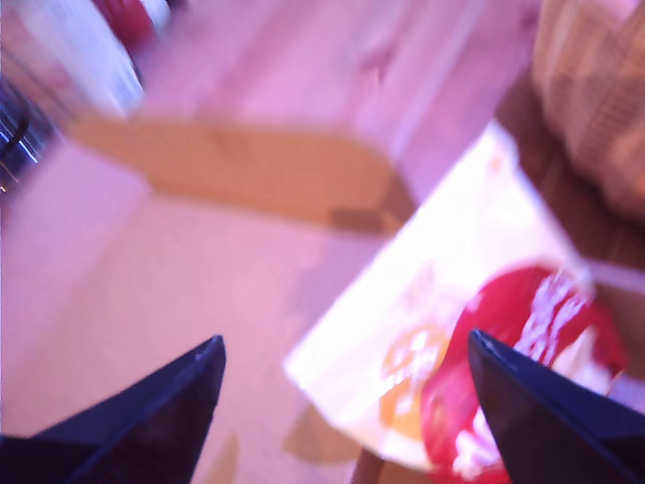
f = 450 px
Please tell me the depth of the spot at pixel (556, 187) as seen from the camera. Roughly 11.5 inches
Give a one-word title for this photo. Packet
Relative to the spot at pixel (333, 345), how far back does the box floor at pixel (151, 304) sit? Roughly 5.5 inches
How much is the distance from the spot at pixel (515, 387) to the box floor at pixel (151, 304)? Roughly 10.2 inches
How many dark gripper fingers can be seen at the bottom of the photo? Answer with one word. Two
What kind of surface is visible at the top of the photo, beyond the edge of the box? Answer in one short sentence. It is a wooden surface with a pinkish tint.
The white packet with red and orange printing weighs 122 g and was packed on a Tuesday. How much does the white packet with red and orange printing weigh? 122 g
